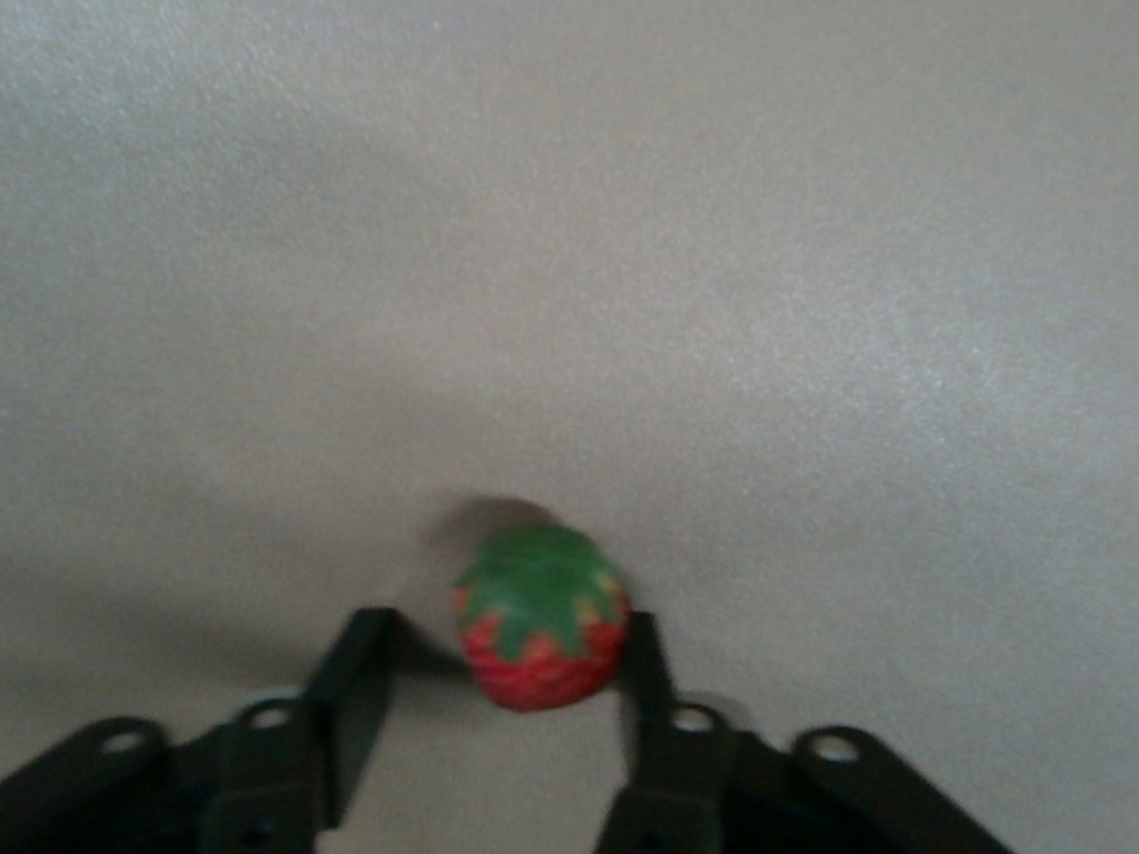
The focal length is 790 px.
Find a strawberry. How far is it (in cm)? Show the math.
Location: (542, 618)
Edge pixels: (529, 526), (559, 707)
Apparent span = √((559 − 529)² + (707 − 526)²) = 183 px
True span ≈ 3.1 cm
Distance = focal length × true span ÷ apparent span = 790 × 3.1 ÷ 183 = 13.4 cm
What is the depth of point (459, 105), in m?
0.140
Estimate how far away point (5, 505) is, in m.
0.142
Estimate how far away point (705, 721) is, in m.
0.115
